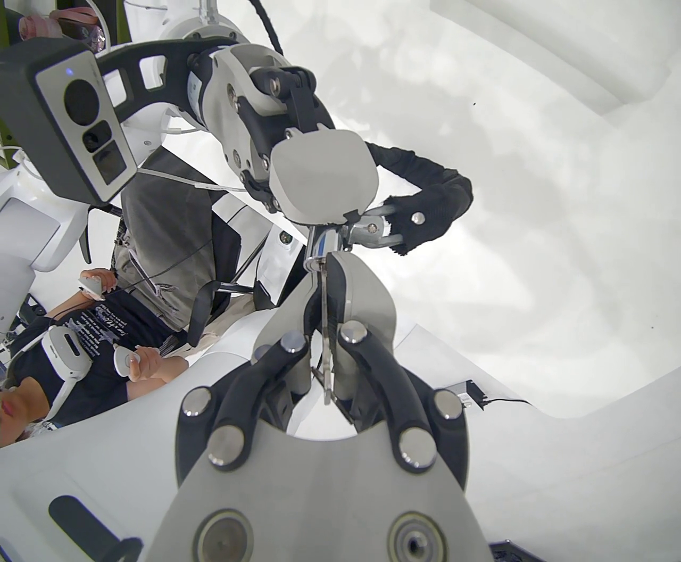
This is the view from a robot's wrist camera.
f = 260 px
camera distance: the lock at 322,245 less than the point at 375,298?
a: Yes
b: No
b
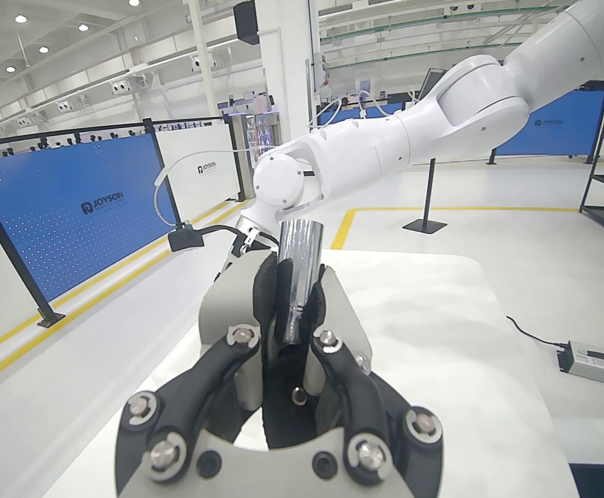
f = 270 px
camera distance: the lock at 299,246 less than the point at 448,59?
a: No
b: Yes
b
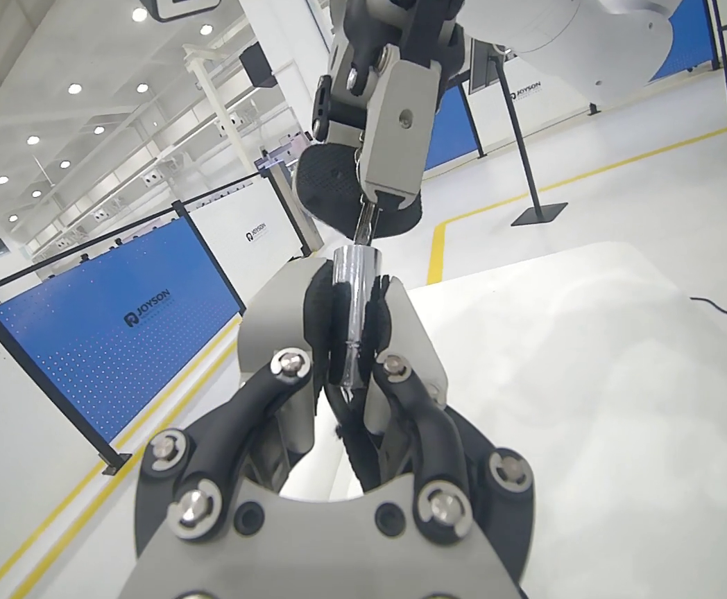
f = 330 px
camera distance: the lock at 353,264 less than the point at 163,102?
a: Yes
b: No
a
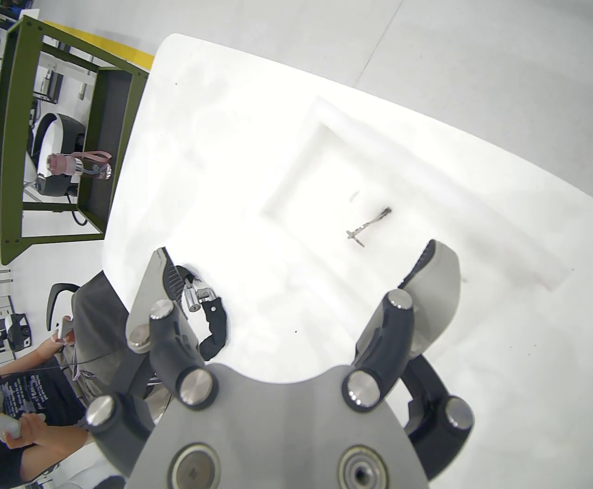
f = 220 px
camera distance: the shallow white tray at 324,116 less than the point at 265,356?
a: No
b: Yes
b
